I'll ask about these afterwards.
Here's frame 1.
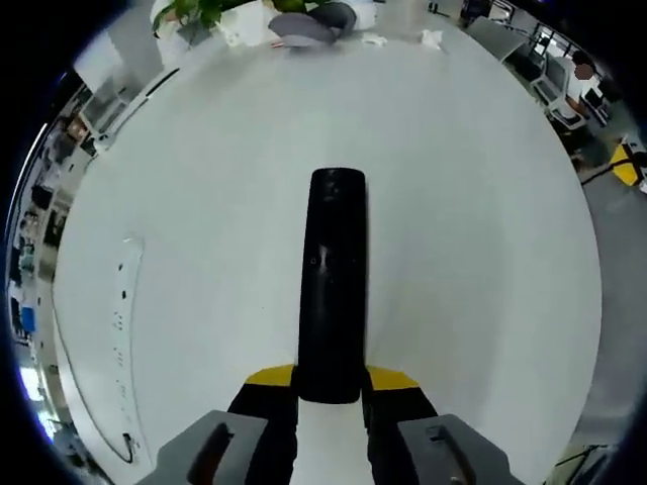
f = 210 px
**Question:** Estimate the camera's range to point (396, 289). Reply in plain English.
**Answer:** Depth: 133mm.

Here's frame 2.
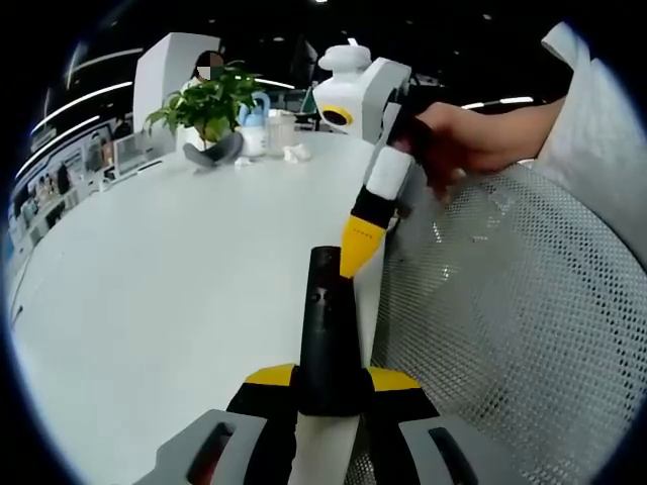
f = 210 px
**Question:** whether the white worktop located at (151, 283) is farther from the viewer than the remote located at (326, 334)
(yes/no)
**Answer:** Yes

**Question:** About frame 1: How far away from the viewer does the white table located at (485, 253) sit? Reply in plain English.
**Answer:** I'd say 134mm.

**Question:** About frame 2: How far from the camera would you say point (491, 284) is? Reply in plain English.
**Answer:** Somewhere near 118mm.

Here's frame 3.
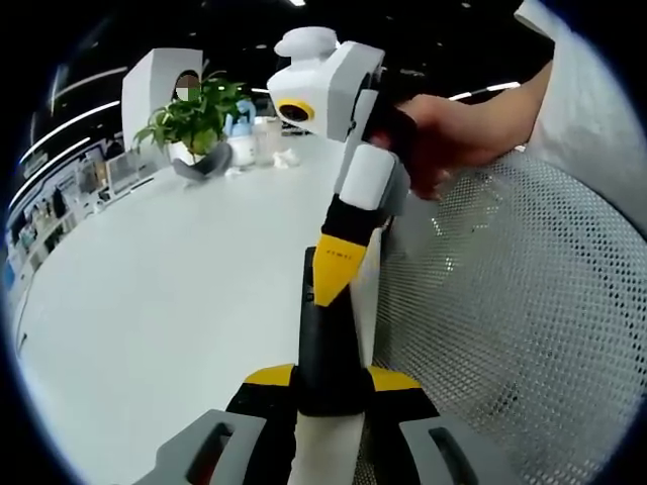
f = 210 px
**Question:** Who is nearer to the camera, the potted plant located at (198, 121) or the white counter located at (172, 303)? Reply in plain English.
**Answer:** The white counter, I think.

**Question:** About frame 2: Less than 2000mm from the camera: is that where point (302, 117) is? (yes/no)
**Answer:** Yes

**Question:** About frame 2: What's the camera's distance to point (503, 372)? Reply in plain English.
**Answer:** Looks like 83mm.

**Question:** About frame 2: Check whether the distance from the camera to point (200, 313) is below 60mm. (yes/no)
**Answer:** No

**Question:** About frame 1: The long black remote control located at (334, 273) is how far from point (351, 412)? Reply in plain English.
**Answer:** Somewhere around 95mm.

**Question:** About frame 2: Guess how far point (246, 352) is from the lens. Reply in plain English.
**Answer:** 127mm.

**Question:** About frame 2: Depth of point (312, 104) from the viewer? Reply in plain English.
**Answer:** 1354mm from the camera.

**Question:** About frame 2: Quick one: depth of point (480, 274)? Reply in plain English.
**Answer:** Around 131mm.

